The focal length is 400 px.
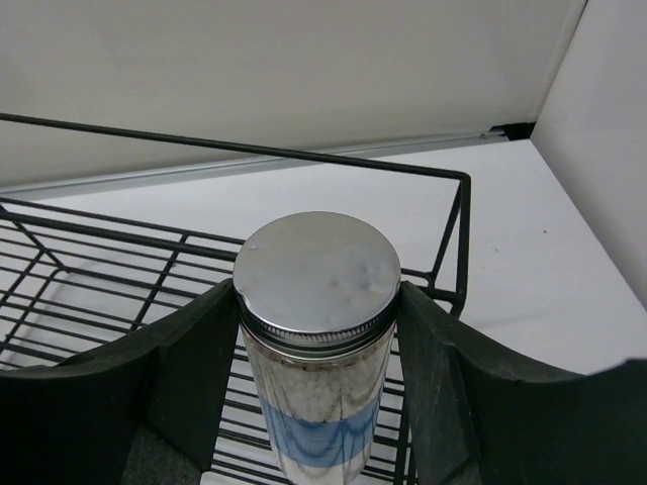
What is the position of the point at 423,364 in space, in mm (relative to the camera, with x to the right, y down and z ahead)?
(24, 33, 104)

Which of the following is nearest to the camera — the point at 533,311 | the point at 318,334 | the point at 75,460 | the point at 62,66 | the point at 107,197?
the point at 75,460

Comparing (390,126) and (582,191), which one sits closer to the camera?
(582,191)

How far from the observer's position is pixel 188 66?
483 millimetres

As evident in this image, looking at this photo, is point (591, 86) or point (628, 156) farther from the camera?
point (591, 86)

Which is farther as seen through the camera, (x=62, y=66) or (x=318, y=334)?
(x=62, y=66)

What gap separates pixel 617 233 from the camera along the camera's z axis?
1.554ft

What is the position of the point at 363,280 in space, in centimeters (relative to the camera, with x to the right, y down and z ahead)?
(1.0, 1.3, 12.9)

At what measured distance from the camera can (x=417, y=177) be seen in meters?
0.56

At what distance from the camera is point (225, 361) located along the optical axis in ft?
0.42

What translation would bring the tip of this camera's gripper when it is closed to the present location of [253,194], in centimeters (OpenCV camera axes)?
(-10.4, -8.2, 40.2)

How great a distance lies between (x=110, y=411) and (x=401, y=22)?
51.2 cm

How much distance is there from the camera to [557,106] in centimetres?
55.5

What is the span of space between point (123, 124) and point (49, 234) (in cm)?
17.6

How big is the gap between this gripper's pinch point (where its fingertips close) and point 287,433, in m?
0.07

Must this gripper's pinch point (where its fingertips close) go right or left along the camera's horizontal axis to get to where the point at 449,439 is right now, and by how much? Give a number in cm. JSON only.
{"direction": "right", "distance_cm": 3.0}

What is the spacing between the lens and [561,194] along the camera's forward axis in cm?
53.0

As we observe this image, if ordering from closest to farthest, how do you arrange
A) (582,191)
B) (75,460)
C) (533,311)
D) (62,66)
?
(75,460) < (533,311) < (62,66) < (582,191)

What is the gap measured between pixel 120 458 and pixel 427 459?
7.1cm

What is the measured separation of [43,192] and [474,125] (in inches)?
26.07

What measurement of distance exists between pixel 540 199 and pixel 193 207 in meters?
0.47

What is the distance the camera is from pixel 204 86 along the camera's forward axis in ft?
1.67

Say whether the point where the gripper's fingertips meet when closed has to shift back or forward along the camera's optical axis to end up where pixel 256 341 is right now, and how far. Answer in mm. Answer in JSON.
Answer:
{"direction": "back", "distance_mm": 19}

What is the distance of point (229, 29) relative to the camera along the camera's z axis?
454 mm

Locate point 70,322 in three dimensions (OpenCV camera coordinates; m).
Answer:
(-0.297, 0.094, 0.444)

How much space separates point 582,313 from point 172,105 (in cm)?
55.8

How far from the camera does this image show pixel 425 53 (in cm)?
50.7
